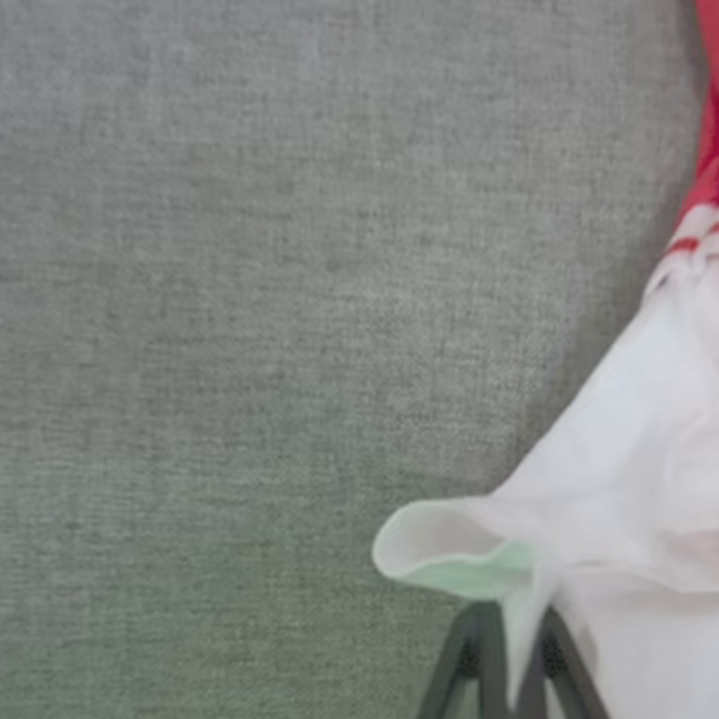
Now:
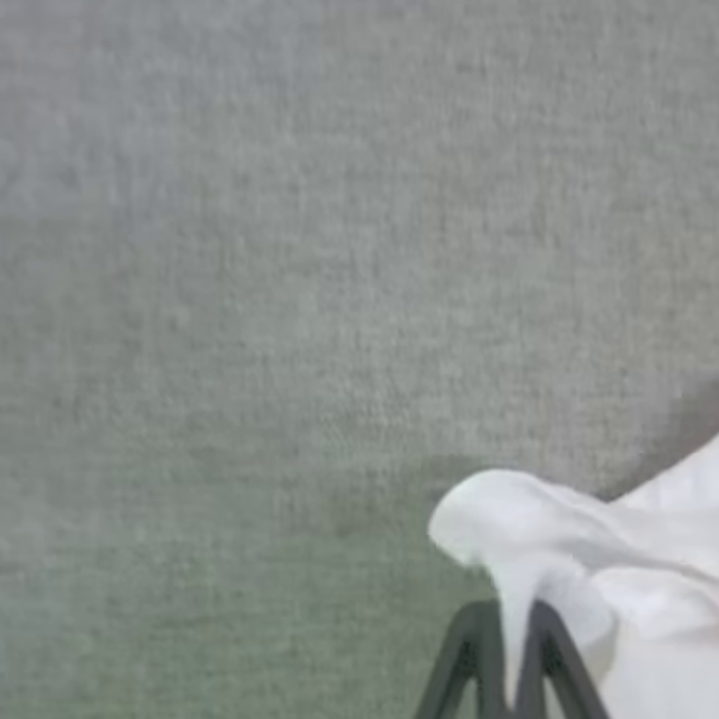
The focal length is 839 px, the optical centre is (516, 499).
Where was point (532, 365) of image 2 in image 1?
[524, 124]
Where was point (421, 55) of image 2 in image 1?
out of view
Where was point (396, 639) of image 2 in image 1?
[379, 372]
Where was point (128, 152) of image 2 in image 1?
out of view
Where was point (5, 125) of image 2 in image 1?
out of view
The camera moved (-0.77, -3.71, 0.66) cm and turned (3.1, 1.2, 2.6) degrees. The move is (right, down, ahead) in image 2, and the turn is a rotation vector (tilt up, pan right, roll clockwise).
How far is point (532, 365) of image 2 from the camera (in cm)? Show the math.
Same point in image 1: (524, 124)
Lens distortion: small
With the camera's turn undone = (524, 124) rotated by (-3.1, -1.2, -2.6) degrees = (491, 178)
Disparity in y = 178 - 365 = -187 px
Pixels from centre = 178 - 499 = -321 px
Depth = (focal length * move down - pixels from centre * move ahead) / disparity = (839 * (-3.71) - (-321) * 0.66) / (-187) = (-3112.69 - (-211.86)) / (-187) = -2900.83 / (-187) = 15.5 cm
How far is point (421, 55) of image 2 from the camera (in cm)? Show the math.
Same point in image 1: out of view, so can't triangulate
Depth by eye: about 16.1 cm
